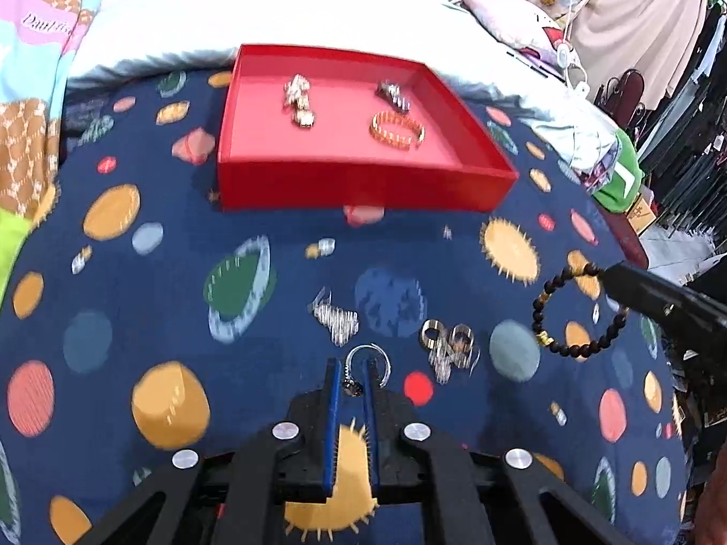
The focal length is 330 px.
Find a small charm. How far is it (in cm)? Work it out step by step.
Pixel: (340, 322)
Endpoints: (315, 298), (352, 335)
Apparent size = sqrt((352 - 315)^2 + (335 - 298)^2) = 52 px
Real size: about 3.2 cm
Depth = focal length * real size / apparent size = 330 * 3.2 / 52 = 20.3 cm
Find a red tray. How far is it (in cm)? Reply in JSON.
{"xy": [272, 163], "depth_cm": 19.2}
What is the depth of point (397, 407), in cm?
9.0
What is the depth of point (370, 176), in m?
0.221
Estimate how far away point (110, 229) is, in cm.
19.3
